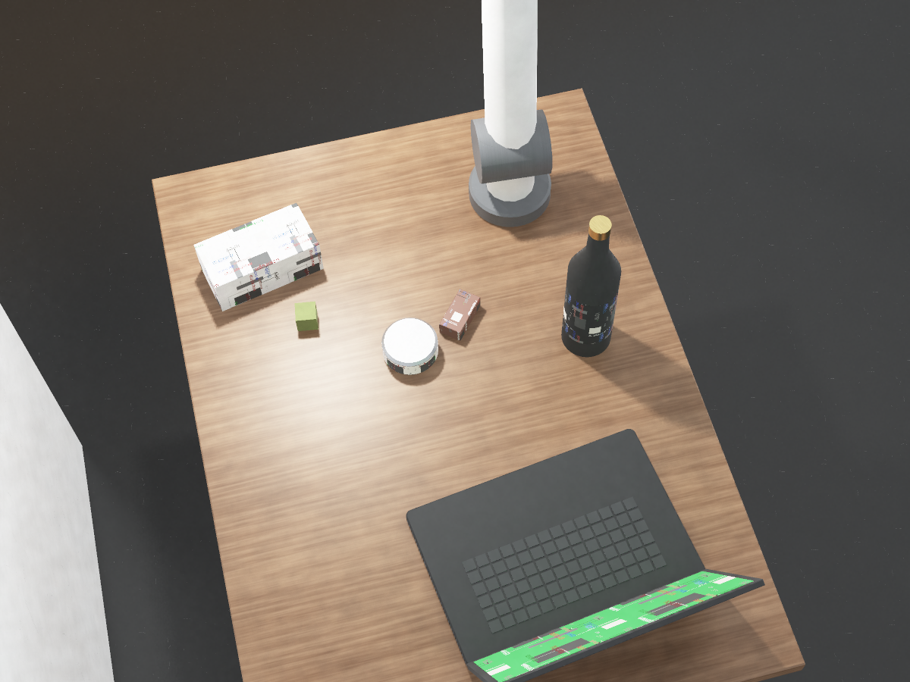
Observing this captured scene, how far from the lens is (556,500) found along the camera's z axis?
6.580 ft

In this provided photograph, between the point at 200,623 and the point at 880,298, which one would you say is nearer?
the point at 200,623

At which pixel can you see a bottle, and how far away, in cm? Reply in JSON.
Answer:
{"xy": [591, 293], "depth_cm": 197.5}

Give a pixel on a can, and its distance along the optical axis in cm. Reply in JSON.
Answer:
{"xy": [409, 345], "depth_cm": 210.9}

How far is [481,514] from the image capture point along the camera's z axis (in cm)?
199.6

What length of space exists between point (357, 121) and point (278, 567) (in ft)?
5.650

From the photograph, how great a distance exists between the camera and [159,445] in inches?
119.46

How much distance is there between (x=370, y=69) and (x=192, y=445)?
1.108 metres

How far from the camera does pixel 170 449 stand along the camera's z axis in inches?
119.26

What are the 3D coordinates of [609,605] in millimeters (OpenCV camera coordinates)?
(212, 363, 1927)

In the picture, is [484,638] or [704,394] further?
[704,394]

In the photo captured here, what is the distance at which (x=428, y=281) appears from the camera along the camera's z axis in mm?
2207

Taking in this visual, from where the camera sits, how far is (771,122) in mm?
3443

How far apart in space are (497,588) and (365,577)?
18.6 centimetres

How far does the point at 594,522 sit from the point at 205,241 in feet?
2.412

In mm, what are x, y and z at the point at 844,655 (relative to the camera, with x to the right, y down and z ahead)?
(772, 624, 2781)

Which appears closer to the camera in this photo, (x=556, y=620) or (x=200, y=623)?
(x=556, y=620)

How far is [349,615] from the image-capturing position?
1938mm

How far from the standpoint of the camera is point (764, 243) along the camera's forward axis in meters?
3.267
